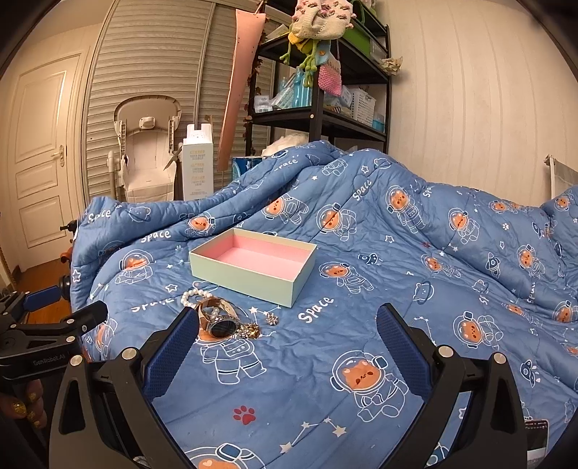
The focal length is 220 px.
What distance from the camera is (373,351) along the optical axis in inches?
10.02

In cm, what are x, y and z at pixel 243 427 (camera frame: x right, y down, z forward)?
(-4.1, 16.7, 14.6)

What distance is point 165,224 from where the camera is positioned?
0.477 meters

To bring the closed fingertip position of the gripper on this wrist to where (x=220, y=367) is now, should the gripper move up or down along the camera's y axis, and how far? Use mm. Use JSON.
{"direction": "down", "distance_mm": 101}

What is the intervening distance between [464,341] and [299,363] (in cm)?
26.6

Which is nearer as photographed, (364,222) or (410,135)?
(364,222)

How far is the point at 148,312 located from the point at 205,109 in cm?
168.6

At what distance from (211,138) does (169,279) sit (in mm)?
566

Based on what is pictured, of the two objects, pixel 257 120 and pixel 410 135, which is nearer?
pixel 257 120

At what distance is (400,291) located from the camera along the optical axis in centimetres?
37.5

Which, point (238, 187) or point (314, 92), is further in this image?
point (314, 92)

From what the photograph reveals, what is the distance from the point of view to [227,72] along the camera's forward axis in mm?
1389

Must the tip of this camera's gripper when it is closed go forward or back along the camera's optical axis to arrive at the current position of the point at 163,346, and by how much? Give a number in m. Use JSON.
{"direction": "back", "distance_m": 0.058}

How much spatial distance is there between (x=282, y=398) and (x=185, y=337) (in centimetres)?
15.4

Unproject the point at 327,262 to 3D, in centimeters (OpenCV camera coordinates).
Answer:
(8.4, 4.1, 47.4)

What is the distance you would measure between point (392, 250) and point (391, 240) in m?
0.033

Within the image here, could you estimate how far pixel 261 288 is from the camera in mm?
335

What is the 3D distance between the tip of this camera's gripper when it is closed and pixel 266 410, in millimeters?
133

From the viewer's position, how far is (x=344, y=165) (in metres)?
0.555

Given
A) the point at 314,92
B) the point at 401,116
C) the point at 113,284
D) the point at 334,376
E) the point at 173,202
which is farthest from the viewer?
the point at 401,116

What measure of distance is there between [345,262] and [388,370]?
0.280m

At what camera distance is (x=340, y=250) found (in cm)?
52.9

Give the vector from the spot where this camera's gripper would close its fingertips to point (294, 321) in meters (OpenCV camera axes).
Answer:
(0.008, 0.075, 0.175)

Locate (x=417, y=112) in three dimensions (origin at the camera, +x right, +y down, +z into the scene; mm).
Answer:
(841, -858, 1078)

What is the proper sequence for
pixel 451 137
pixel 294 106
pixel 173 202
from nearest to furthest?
pixel 173 202
pixel 294 106
pixel 451 137

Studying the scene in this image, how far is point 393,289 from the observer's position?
1.258ft

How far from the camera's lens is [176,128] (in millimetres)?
1204
